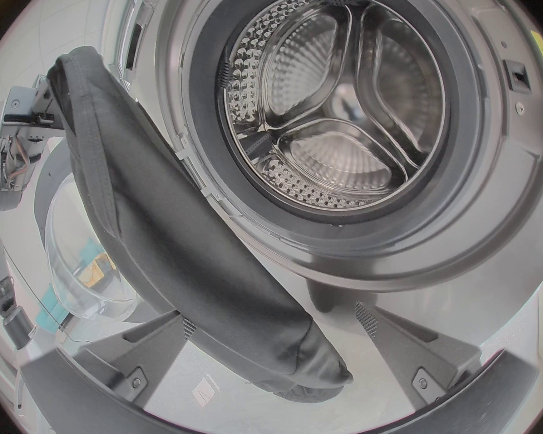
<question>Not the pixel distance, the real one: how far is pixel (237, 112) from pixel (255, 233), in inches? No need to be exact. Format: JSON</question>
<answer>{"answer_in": 13}</answer>
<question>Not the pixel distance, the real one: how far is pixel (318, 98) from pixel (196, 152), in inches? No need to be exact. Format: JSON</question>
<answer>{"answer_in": 12}</answer>
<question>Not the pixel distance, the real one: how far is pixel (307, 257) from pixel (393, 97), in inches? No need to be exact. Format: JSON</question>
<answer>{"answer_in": 15}</answer>
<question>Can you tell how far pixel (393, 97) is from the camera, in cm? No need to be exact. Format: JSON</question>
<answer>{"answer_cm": 24}</answer>
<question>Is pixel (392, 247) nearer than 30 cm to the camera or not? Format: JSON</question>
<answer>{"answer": true}</answer>
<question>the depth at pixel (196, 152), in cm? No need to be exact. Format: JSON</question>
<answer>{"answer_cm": 24}</answer>
